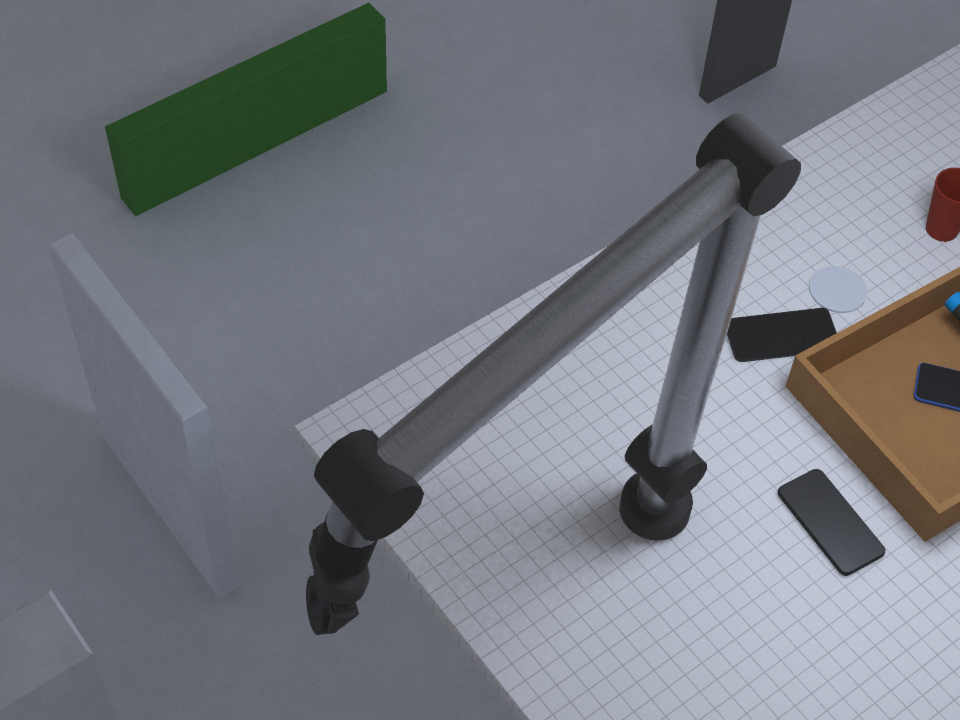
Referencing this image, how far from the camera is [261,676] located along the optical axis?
10.019 ft

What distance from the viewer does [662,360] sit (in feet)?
7.760

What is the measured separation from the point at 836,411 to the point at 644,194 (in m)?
1.605

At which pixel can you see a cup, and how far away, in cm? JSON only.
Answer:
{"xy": [945, 206], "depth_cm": 244.5}

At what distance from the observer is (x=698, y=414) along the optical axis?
1993 mm

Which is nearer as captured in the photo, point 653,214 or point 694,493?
point 653,214

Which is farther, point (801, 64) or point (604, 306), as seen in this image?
point (801, 64)

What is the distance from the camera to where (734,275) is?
5.832 ft

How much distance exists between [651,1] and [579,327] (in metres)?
2.743

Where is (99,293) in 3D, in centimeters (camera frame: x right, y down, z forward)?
(-64.9, -11.3, 278.3)

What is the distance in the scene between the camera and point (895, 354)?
2.381 meters

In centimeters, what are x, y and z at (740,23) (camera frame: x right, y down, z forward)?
(60.6, -78.3, 379.5)

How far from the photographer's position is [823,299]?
95.88 inches

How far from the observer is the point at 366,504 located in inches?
60.00

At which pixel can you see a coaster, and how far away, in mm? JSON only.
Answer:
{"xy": [838, 289], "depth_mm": 2447}

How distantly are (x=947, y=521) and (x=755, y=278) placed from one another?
0.483m

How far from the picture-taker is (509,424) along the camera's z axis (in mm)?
2292

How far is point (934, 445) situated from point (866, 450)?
0.413ft

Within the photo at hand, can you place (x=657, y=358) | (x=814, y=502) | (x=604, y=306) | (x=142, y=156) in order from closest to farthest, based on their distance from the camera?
(x=604, y=306) → (x=814, y=502) → (x=657, y=358) → (x=142, y=156)
